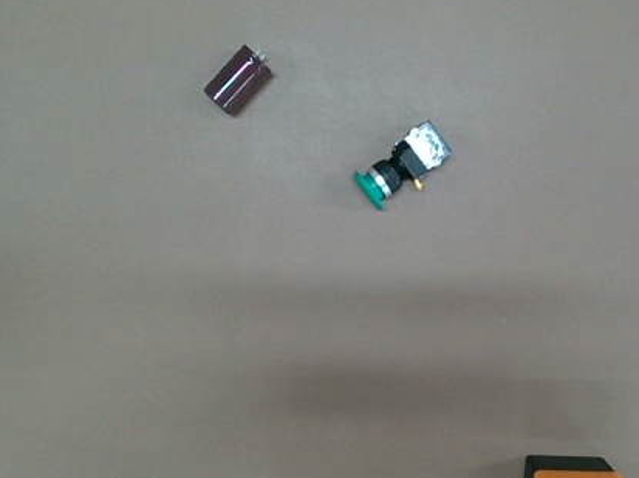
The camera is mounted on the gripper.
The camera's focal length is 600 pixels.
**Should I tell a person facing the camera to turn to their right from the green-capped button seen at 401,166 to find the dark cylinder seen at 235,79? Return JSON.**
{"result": "yes"}

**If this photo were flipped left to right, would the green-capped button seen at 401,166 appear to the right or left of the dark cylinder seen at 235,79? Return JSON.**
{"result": "left"}

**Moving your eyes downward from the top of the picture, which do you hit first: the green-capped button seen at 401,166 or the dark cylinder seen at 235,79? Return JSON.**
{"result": "the dark cylinder"}

